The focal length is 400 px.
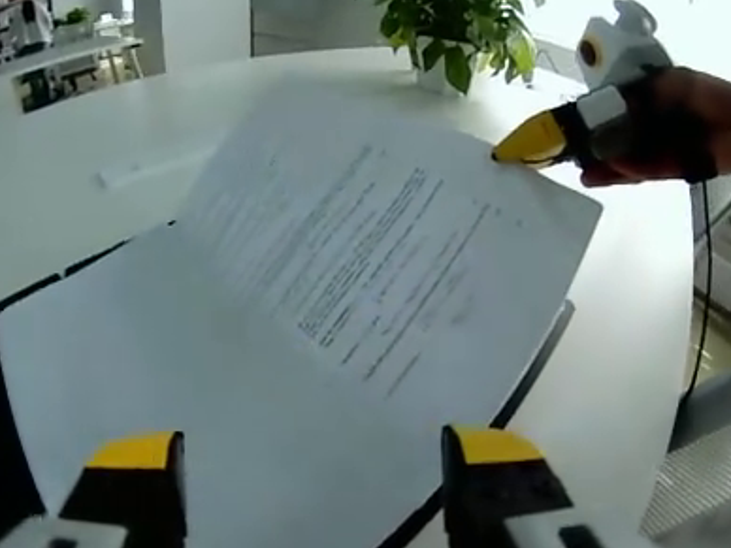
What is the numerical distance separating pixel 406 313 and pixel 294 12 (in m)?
3.354

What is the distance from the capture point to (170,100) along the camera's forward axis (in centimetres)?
65.1

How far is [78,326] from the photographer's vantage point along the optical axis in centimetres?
22.5

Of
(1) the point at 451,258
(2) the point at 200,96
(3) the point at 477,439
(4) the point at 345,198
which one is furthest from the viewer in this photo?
(2) the point at 200,96

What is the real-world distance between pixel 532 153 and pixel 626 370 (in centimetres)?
18.1

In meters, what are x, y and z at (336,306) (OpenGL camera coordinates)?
(-0.018, -0.020, -0.248)

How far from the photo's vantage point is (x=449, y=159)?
0.253m

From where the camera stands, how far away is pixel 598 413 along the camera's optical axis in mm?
225

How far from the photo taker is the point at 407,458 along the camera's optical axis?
0.191 meters

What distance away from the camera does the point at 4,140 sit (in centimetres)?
49.4

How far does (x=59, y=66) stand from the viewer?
265.5 cm

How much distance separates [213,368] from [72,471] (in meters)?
0.108

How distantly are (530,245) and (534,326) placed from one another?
4.7 centimetres

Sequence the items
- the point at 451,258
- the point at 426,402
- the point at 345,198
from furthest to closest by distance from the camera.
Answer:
the point at 345,198, the point at 451,258, the point at 426,402

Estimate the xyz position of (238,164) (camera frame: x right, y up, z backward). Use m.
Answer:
(-0.109, 0.095, -0.324)

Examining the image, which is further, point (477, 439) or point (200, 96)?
point (200, 96)

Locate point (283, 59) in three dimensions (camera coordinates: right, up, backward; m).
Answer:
(-0.222, 0.619, -1.008)

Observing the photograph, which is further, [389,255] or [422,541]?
[389,255]

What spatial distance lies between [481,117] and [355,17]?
2454 mm

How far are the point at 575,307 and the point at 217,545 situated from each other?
1.008 feet

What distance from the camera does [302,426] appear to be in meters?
0.199

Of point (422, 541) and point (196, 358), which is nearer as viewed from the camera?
point (422, 541)

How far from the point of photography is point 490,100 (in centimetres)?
83.2
